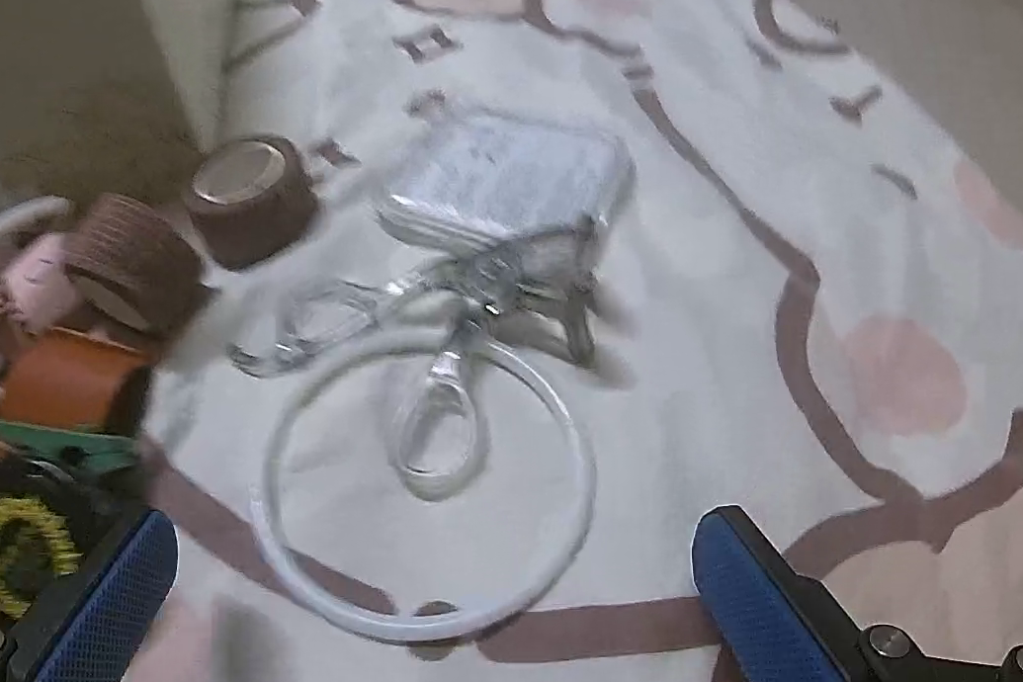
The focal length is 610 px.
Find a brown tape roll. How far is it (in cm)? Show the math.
Position in the image: (248, 197)
Edge pixels: (195, 226), (304, 171)
Apparent size = √((304 - 195)² + (226 - 171)²) = 122 px
True size ≈ 3.8 cm
Depth = focal length · true size / apparent size = 610 · 3.8 / 122 = 19.0 cm
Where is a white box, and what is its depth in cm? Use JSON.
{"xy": [67, 36], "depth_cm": 15.3}
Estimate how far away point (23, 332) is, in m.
0.163
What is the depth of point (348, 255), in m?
0.183
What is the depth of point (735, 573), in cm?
8.9
